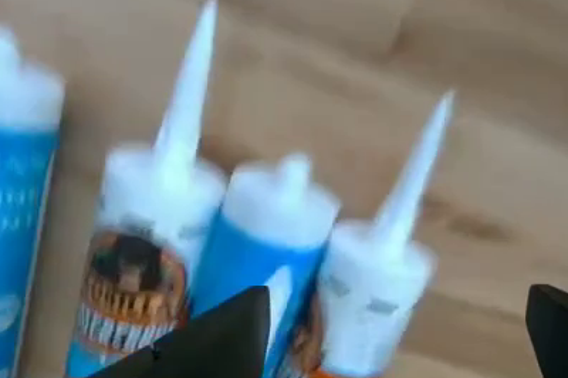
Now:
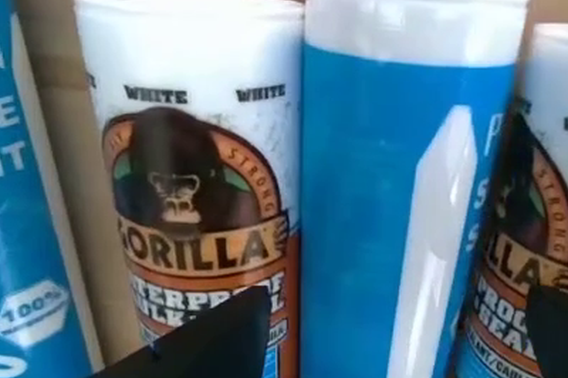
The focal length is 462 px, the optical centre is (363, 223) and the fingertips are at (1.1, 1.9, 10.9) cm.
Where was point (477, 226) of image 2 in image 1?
[290, 324]
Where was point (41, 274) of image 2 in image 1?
[12, 291]
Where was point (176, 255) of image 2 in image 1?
[119, 303]
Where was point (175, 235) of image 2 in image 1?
[122, 292]
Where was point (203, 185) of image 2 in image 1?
[146, 271]
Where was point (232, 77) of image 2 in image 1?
[180, 218]
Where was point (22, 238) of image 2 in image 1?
[9, 267]
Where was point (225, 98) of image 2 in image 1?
[173, 229]
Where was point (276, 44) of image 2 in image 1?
[207, 205]
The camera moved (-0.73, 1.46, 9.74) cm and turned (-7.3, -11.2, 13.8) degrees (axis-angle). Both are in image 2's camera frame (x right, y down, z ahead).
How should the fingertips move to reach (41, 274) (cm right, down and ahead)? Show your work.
Match in image 1: (12, 291)
Lens distortion: small
Without the rotation = (12, 291) rotated by (7.3, 11.2, -13.8) degrees = (157, 289)
Disparity in x = 157 - 41 = 116 px
Pixels from centre = 157 - 363 = -206 px
Depth = (focal length × move right - pixels from centre × move ahead) / disparity = (462 × (-0.73) - (-206) × 9.74) / 116 = (-337.26 - (-2006.44)) / 116 = 1669.18 / 116 = 14.4 cm
Right of the camera ≈ -10.2 cm
Down from the camera ≈ 1.6 cm
Offset = (right, down, depth) - fingertips = (-10.2, 1.6, 14.4) - (1.1, 1.9, 10.9) = (-11.3, -0.3, 3.5) cm
Would the fingertips close on that exact spot? no
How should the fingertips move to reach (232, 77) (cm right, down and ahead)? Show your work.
Match in image 1: (180, 218)
Lens distortion: small
Without the rotation = (180, 218) rotated by (7.3, 11.2, -13.8) degrees = (274, 192)
Disparity in y = 192 - 77 = 115 px
Pixels from centre = 192 - 223 = -31 px
Depth = (focal length × move down - pixels from centre × move ahead) / disparity = (462 × 1.46 - (-31) × 9.74) / 115 = (674.52 - (-301.94)) / 115 = 976.46 / 115 = 8.5 cm
Right of the camera = (x - centre x) × depth / focal length = (232 - 363) × 8.5 / 462 = -2.4 cm
Down from the camera = (y - centre y) × depth / focal length = (77 - 223) × 8.5 / 462 = -2.7 cm
Offset = (right, down, depth) - fingertips = (-2.4, -2.7, 8.5) - (1.1, 1.9, 10.9) = (-3.5, -4.6, -2.4) cm
Would the fingertips close on that exact spot? no
